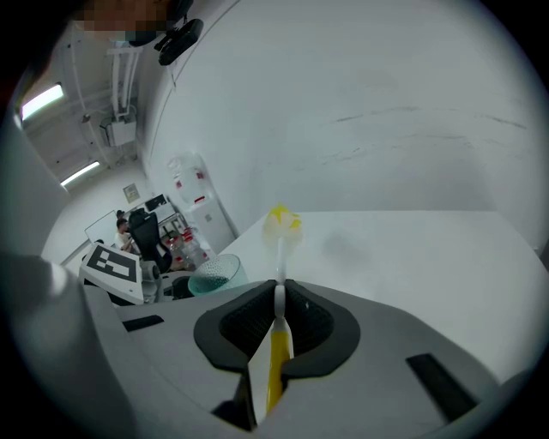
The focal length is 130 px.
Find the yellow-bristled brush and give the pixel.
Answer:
(282, 224)

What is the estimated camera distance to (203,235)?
1.049m

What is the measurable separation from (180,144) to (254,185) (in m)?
1.101

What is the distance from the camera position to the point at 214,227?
1127 millimetres

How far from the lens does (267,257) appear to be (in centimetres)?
31.3

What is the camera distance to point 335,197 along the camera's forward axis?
0.588m

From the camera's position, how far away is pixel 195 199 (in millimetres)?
1042

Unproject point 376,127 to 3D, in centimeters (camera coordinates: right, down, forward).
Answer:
(36.1, -34.2, 36.2)

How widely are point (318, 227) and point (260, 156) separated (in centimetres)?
55.3

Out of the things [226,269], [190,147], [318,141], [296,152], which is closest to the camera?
[226,269]

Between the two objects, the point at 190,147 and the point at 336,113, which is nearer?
the point at 336,113

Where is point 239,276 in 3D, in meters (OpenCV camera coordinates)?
(-0.050, 0.072, 0.149)

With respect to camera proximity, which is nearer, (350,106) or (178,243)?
(350,106)

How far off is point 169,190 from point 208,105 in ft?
6.887

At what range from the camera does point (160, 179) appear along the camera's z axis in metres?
2.082

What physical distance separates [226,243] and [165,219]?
5.709ft

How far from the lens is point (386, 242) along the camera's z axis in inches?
9.12

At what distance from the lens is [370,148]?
1.356 feet
